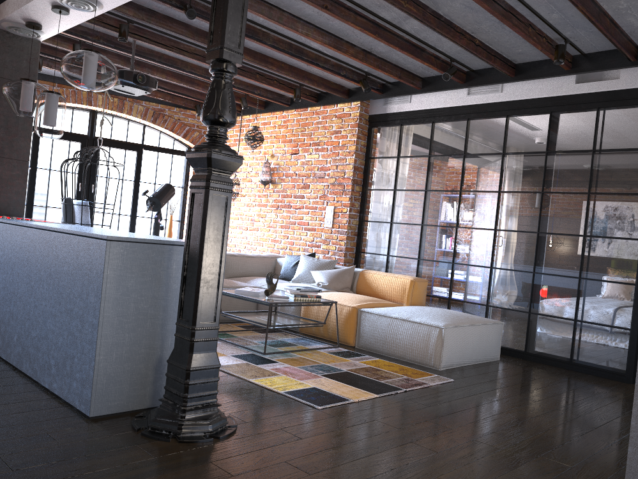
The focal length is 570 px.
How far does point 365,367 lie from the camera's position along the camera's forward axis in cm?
420

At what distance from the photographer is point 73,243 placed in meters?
2.81

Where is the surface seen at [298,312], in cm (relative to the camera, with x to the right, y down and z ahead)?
(-20, 71, 548)

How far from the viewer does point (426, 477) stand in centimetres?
231

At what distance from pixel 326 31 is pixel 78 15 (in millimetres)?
1992

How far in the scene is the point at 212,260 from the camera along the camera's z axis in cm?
259

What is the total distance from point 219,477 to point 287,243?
5315 mm

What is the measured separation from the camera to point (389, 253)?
6448 mm

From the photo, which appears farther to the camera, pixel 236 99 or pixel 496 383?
pixel 236 99

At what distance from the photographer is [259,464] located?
226 centimetres

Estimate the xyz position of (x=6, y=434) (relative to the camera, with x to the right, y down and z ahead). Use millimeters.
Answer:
(-1277, 795, 2309)

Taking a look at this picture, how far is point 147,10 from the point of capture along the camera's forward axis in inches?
191

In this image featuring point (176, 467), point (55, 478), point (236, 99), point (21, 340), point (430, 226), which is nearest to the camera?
point (55, 478)

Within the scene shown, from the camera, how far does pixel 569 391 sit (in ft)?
13.6

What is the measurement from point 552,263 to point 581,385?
1218mm

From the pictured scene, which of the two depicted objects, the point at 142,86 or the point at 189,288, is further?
the point at 142,86

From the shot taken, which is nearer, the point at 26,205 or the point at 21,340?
the point at 21,340

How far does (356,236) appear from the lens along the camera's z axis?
267 inches

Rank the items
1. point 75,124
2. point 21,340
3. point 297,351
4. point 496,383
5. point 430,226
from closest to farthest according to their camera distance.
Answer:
point 21,340
point 496,383
point 297,351
point 430,226
point 75,124

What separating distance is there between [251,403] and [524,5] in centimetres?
327

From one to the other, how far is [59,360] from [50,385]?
169 millimetres

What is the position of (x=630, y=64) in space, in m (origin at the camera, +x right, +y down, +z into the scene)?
(2.52, -1.42, 4.59)

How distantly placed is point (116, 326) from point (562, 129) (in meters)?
4.31
